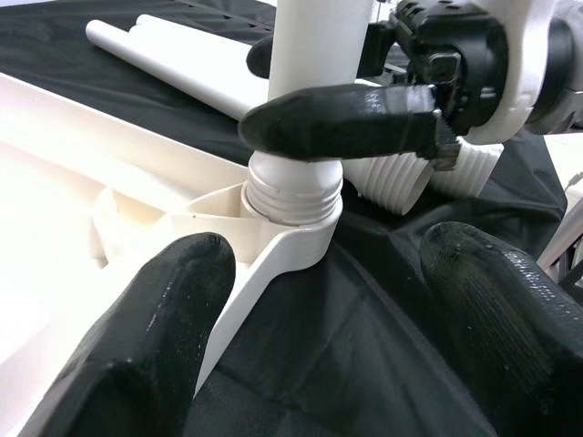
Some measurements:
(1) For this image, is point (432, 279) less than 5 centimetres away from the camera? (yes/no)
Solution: no
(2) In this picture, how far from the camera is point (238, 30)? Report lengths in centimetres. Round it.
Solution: 51 centimetres
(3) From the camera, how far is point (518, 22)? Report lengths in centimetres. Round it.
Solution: 13 centimetres
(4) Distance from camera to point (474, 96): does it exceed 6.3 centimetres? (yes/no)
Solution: yes
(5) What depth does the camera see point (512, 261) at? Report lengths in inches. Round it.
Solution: 3 inches
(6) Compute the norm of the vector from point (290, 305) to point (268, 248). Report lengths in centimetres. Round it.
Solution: 4 centimetres
